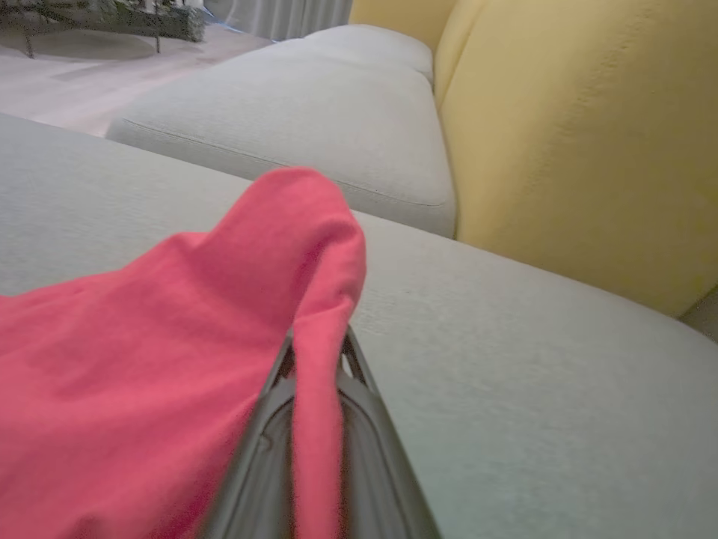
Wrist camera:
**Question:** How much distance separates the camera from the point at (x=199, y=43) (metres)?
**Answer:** 2.542 m.

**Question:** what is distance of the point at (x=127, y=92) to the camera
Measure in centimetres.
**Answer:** 149.5 cm.

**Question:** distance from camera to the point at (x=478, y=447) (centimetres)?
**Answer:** 19.1 cm.

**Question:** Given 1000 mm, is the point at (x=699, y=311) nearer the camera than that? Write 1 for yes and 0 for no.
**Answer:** 1

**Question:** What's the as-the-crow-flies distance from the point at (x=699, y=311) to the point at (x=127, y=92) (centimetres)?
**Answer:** 189.7 cm.

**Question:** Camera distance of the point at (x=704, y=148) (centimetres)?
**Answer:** 41.0 cm.

